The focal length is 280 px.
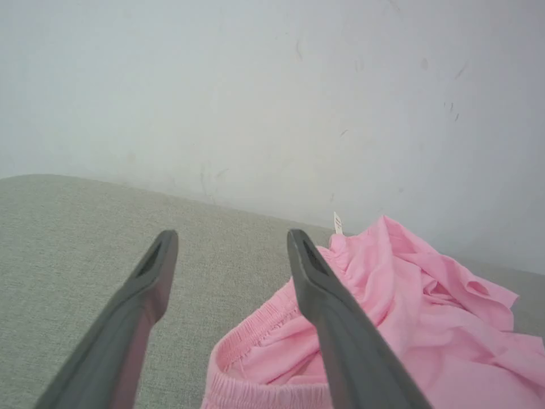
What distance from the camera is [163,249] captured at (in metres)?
0.090

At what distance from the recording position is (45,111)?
0.468 meters

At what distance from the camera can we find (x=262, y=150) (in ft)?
1.733

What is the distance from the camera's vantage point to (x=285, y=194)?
1.899 ft

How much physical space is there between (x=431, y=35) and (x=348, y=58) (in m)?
0.126

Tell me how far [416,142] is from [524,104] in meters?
0.185

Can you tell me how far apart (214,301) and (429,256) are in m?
0.237

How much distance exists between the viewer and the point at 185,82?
1.508 ft

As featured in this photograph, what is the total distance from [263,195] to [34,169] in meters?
0.474

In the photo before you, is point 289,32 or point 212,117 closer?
point 289,32

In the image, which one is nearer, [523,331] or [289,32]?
[523,331]

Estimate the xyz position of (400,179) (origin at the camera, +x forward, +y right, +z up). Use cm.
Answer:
(57.1, 24.5, 4.9)

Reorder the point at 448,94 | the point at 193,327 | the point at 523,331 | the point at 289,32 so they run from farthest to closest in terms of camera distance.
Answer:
1. the point at 448,94
2. the point at 289,32
3. the point at 523,331
4. the point at 193,327

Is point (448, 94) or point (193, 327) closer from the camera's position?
point (193, 327)

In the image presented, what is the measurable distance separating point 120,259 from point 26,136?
44.1 cm

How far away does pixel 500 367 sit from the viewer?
242 mm

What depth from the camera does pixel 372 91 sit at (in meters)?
0.483

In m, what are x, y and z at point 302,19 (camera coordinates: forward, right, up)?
(0.423, 0.046, 0.280)

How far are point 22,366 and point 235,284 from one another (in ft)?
0.552

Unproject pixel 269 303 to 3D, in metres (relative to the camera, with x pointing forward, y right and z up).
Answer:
(0.243, -0.003, -0.084)

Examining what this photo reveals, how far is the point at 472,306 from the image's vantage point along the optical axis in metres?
0.296

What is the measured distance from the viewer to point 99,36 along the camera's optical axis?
0.414 m

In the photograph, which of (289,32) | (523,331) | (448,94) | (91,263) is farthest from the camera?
(448,94)
